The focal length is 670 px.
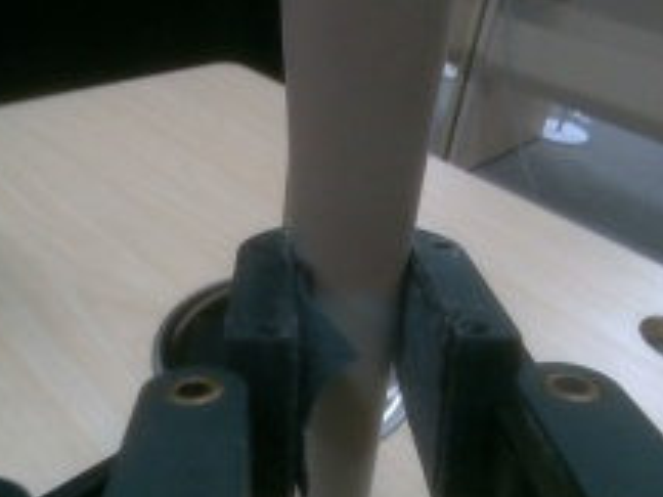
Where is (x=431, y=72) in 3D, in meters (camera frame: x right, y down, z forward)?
(0.010, -0.019, 0.071)

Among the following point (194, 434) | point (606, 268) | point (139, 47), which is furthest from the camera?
point (139, 47)

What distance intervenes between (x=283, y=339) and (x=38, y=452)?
0.275m

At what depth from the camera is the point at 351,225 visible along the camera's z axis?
0.264 ft

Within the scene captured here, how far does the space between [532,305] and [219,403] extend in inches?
15.96

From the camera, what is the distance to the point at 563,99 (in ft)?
5.358

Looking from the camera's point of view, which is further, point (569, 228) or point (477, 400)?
point (569, 228)

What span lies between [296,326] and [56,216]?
427 millimetres

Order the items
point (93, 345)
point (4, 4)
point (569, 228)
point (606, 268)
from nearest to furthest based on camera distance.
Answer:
point (93, 345)
point (606, 268)
point (569, 228)
point (4, 4)

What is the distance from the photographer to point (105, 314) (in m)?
0.381

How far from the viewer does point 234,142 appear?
1.927ft

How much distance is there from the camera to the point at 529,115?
206.0 centimetres

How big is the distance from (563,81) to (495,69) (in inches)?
7.04

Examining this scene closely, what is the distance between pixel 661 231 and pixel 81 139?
1666 millimetres

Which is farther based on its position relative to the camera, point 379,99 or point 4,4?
point 4,4

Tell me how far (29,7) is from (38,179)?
477 millimetres

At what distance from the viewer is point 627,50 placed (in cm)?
148.5

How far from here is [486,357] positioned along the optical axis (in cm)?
7.3

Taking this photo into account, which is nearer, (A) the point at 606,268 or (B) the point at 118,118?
(A) the point at 606,268

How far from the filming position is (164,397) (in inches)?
2.66

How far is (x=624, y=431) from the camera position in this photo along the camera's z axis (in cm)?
6.5

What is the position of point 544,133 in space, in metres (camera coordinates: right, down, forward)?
(0.692, -0.377, 2.226)

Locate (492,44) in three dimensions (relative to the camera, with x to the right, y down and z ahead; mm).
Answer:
(401, -512, 1696)
